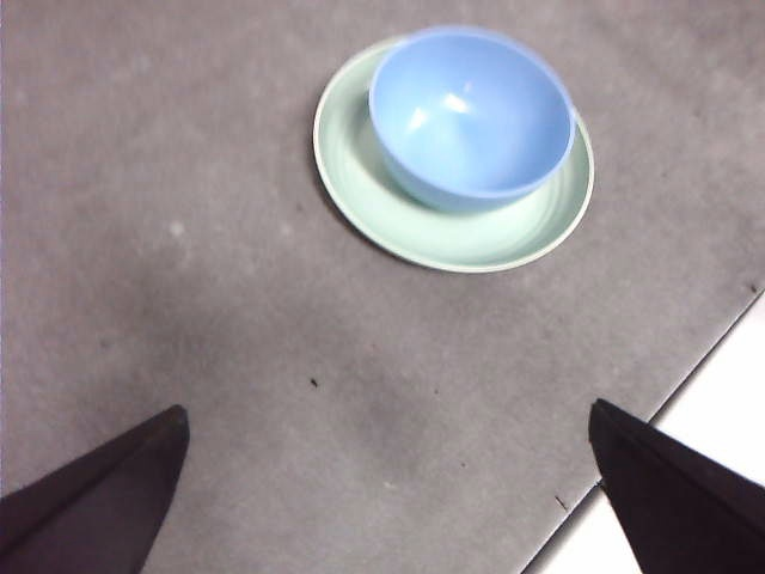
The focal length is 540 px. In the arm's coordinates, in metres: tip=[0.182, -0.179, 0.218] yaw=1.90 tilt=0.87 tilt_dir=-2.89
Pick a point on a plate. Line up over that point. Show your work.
Plate: at (477, 240)
Going straight down, the gripper lands at: (360, 517)
Gap right in the picture ≈ 0.076 m
Gap up in the picture ≈ 0.176 m
Picture right, in the arm's axes = (cos(yaw), sin(yaw)) = (cos(1.90), sin(1.90)) = (-0.323, 0.946)
Picture up, in the arm's axes = (-sin(yaw), cos(yaw)) = (-0.946, -0.323)
Move = gap right × picture right + gap up × picture up = 0.076 × (-0.323, 0.946) + 0.176 × (-0.946, -0.323) = (-0.191, 0.015) m
Target = tip + move = (0.182, -0.179) + (-0.191, 0.015) = (-0.009, -0.164) m
Distance to move = √((-0.191)² + 0.015²) = 0.192 m
Lined up already (within 0.02 m)? 0.192 ≥ 0.02, so no
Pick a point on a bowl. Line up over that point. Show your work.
Bowl: at (470, 116)
Going straight down, the gripper lands at: (360, 517)
Gap right in the picture ≈ 0.076 m
Gap up in the picture ≈ 0.282 m
Picture right, in the arm's axes = (cos(yaw), sin(yaw)) = (cos(1.90), sin(1.90)) = (-0.323, 0.946)
Picture up, in the arm's axes = (-sin(yaw), cos(yaw)) = (-0.946, -0.323)
Move = gap right × picture right + gap up × picture up = 0.076 × (-0.323, 0.946) + 0.282 × (-0.946, -0.323) = (-0.291, -0.019) m
Target = tip + move = (0.182, -0.179) + (-0.291, -0.019) = (-0.109, -0.198) m
Distance to move = √((-0.291)² + (-0.019)²) = 0.292 m
Lined up already (within 0.02 m)? 0.292 ≥ 0.02, so no
